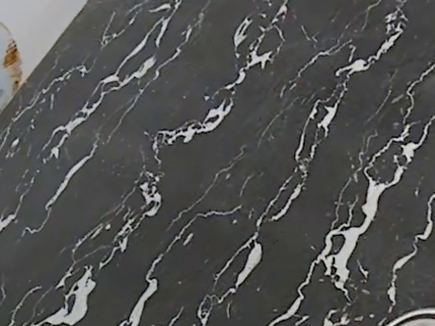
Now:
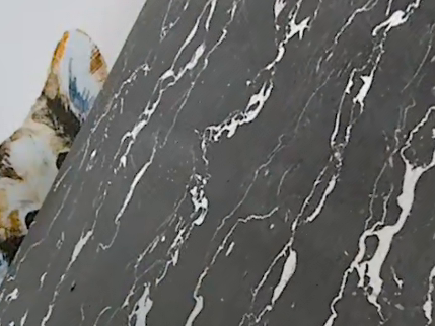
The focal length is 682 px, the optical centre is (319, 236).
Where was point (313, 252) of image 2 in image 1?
[279, 245]
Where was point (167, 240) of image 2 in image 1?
[113, 228]
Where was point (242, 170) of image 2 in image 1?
[201, 172]
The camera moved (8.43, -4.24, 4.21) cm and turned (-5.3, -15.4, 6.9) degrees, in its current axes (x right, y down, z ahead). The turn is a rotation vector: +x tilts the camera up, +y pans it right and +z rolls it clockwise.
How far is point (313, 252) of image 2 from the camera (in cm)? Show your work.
Same point in image 1: (279, 245)
Lens distortion: small
With the camera's turn undone = (279, 245) rotated by (5.3, 15.4, -6.9) degrees = (462, 175)
Parallax in x = 462 - 313 = 149 px
Pixels from centre = 462 - 319 = 143 px
Depth = (focal length × move right - pixels from centre × move ahead) / parallax = (682 × 8.43 - 143 × 4.21) / 149 = (5749.26 - 602.03) / 149 = 5147.23 / 149 = 34.5 cm
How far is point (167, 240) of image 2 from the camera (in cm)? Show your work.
Same point in image 1: (113, 228)
Lens distortion: small
With the camera's turn undone = (113, 228) rotated by (5.3, 15.4, -6.9) degrees = (298, 179)
Parallax in x = 298 - 167 = 131 px
Pixels from centre = 298 - 319 = -21 px
Depth = (focal length × move right - pixels from centre × move ahead) / parallax = (682 × 8.43 - (-21) × 4.21) / 131 = (5749.26 - (-88.41)) / 131 = 5837.67 / 131 = 44.6 cm
